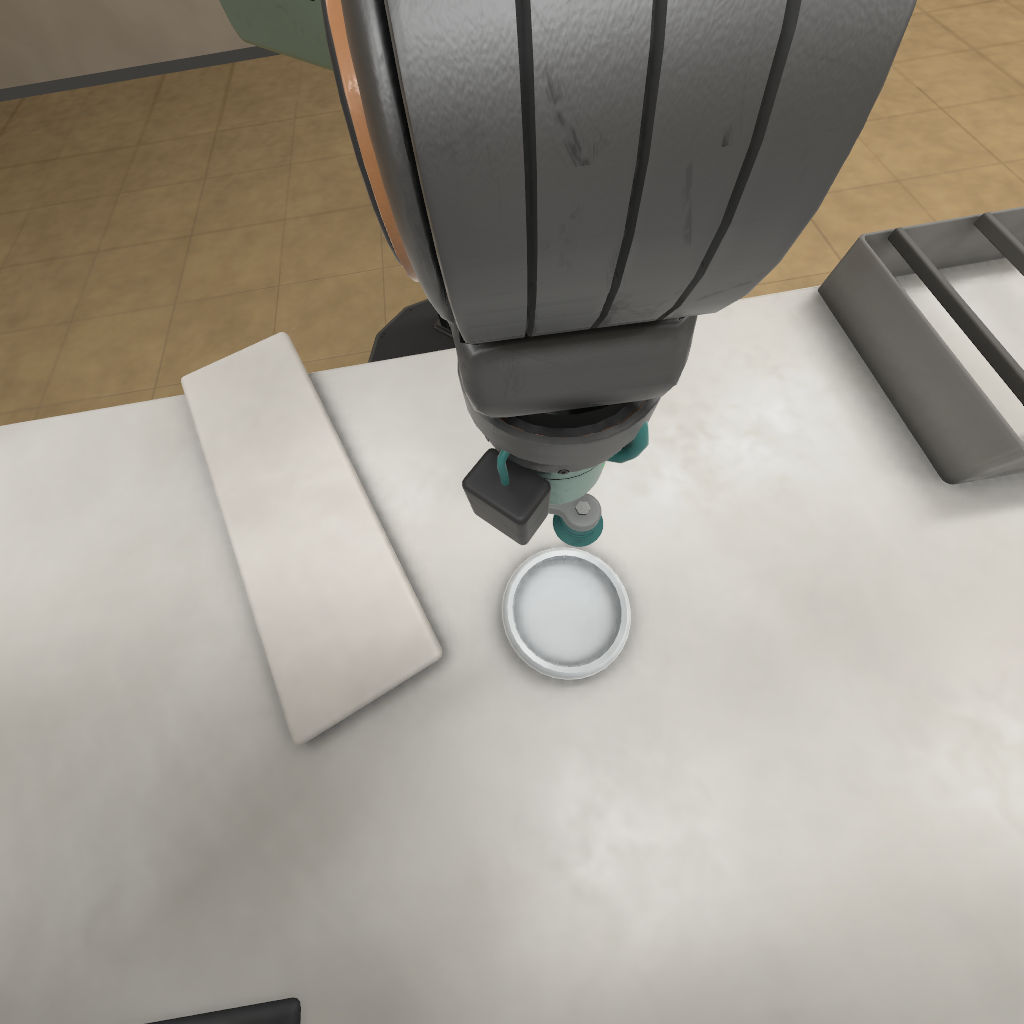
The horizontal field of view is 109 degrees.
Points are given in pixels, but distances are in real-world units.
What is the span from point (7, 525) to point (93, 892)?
44.1 centimetres

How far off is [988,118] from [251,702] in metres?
3.800

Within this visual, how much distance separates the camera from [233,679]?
376 millimetres

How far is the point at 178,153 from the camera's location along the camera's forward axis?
7.128 ft

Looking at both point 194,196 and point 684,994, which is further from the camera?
point 194,196

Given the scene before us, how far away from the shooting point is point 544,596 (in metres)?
0.380

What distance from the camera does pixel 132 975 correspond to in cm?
29.9

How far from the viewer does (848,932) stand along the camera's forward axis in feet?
0.930

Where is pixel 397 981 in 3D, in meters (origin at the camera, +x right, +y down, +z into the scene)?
(-0.092, 0.377, 0.288)

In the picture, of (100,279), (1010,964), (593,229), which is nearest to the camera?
(593,229)

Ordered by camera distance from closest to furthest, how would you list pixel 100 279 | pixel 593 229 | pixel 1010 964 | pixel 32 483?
pixel 593 229 < pixel 1010 964 < pixel 32 483 < pixel 100 279

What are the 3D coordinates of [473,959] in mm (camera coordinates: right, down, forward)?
(-31, 362, 290)

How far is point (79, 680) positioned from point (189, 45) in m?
4.550

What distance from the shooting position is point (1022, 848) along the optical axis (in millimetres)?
295

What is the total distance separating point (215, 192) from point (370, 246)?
3.602 ft

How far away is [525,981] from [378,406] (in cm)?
58.7

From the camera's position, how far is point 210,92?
2420 millimetres

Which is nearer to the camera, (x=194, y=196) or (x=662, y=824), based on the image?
(x=662, y=824)

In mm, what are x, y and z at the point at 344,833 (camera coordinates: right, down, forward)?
(-151, 290, 324)

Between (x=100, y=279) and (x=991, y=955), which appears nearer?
(x=991, y=955)

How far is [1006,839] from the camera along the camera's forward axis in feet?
0.976

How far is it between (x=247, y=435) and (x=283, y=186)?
246.9cm

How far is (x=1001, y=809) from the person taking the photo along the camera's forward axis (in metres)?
0.304
